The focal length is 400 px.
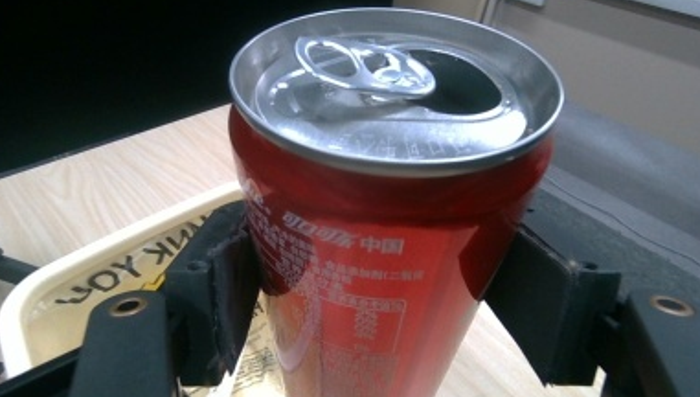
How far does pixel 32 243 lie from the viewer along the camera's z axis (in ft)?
1.280

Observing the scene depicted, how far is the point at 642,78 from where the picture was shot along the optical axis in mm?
1263

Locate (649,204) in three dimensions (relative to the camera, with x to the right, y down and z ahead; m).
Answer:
(1.149, 0.024, 1.573)

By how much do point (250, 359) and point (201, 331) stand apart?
27.8cm

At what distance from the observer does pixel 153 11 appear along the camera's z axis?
92.7 centimetres

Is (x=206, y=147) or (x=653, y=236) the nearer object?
(x=206, y=147)

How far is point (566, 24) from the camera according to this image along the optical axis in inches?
52.72

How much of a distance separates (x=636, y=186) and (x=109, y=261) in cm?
194.0

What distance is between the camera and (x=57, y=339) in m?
0.206

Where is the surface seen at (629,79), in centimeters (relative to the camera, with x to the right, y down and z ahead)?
(88.0, -37.5, 128.8)

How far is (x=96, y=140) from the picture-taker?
100.2 centimetres

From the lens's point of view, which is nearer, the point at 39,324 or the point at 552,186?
the point at 39,324

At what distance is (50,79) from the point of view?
849mm

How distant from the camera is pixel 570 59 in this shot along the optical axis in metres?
1.383

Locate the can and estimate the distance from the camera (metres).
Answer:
(386, 217), 0.049 metres

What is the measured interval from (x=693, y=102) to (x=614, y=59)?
24.6 cm

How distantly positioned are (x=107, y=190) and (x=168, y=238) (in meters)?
0.283

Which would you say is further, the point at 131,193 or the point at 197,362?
the point at 131,193
